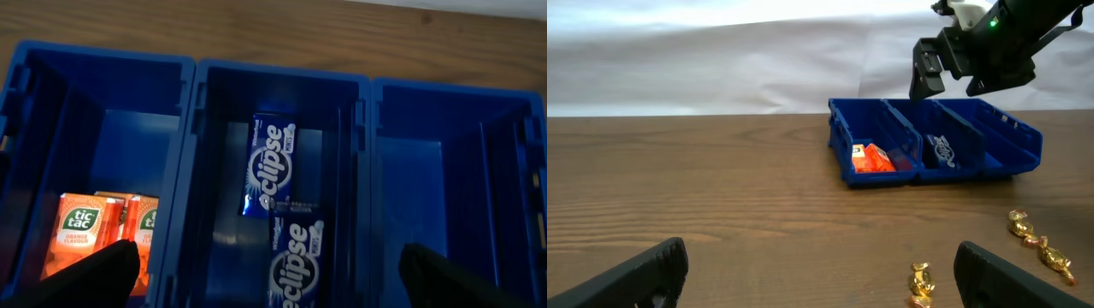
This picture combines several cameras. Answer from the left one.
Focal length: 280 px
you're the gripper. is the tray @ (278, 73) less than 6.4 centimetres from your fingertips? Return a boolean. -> false
